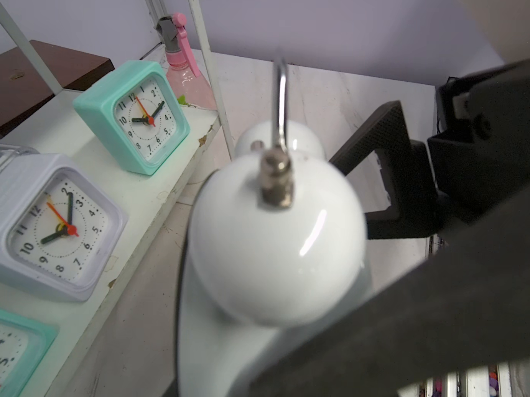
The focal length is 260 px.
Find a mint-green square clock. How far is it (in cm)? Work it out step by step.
Position in the image: (129, 108)
Edges: (103, 144), (171, 89)
Size in pixels = √((171 − 103)² + (144 − 89)²) = 87 px
Actual size ≈ 6.5 cm
Distance from the camera = focal length × actual size / size in pixels = 260 × 6.5 / 87 = 19.4 cm
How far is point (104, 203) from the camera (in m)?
0.171
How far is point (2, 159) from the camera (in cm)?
14.3
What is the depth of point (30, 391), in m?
0.132
